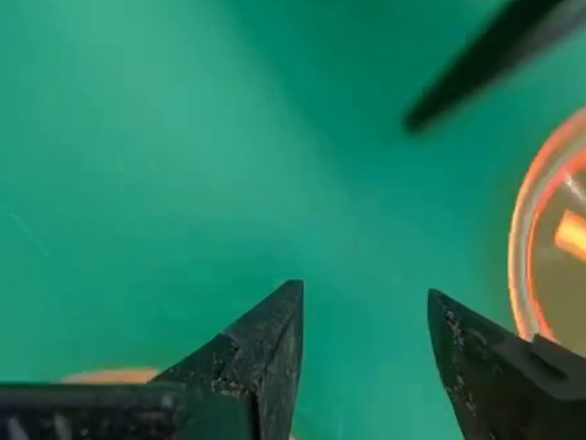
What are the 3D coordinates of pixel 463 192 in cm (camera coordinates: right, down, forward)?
(7.0, -1.2, 17.3)

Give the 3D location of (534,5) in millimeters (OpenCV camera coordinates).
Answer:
(110, -98, 188)

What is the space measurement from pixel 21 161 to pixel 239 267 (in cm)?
8.8

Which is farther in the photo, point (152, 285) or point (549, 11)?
point (549, 11)

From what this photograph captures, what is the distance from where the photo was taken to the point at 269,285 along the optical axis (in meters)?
0.16

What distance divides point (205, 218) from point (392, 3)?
0.12 m

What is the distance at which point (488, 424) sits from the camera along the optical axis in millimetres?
72

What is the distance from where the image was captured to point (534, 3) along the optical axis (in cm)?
18.8

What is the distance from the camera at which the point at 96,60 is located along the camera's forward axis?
0.17 metres

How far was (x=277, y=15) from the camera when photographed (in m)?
0.18

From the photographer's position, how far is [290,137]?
17.2 cm

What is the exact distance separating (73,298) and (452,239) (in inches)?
5.70

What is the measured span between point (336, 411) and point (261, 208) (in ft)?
0.27

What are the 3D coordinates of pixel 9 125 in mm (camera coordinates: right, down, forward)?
(-104, -35, 164)

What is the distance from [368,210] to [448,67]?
73 millimetres

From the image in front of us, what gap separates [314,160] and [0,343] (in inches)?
5.09

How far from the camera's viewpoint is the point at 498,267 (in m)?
0.17

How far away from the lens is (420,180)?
17.3 cm

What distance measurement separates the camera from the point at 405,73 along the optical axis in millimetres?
178

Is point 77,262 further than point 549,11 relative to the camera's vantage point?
No
